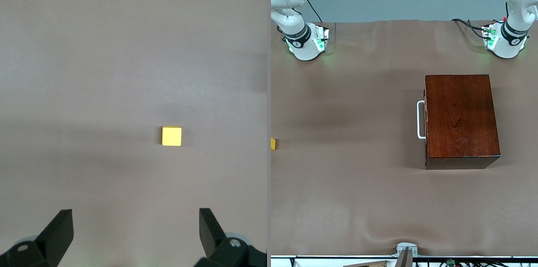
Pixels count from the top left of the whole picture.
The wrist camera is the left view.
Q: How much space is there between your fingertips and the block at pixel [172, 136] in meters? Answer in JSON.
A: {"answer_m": 0.424}
